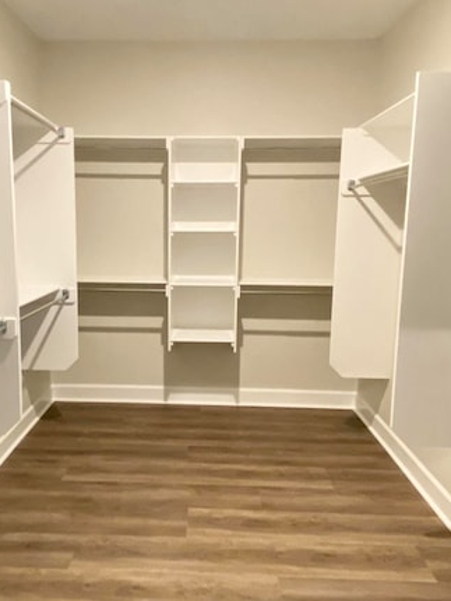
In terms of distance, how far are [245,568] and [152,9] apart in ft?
10.5

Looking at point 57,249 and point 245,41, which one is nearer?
point 57,249

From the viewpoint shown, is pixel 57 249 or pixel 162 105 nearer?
pixel 57 249

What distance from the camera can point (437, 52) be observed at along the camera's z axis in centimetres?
284

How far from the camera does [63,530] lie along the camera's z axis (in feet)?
7.82

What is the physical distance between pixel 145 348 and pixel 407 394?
222cm

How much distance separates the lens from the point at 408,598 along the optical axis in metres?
2.11

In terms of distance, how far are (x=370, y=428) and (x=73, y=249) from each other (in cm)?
250

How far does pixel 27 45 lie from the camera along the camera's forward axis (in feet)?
10.9

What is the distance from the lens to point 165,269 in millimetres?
3905

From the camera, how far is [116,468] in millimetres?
2996

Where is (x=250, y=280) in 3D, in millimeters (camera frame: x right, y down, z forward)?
(178, -162, 3872)

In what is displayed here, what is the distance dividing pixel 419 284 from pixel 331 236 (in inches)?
66.4

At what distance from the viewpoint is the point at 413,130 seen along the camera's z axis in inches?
85.4

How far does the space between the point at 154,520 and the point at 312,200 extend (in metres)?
2.57

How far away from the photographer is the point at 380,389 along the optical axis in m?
3.69

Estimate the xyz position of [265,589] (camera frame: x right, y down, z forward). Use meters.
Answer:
(0.16, 1.20, 2.09)

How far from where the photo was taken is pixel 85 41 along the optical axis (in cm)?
359

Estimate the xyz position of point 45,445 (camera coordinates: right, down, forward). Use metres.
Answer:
(-1.23, 0.98, 3.25)

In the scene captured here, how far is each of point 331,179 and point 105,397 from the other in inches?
99.7
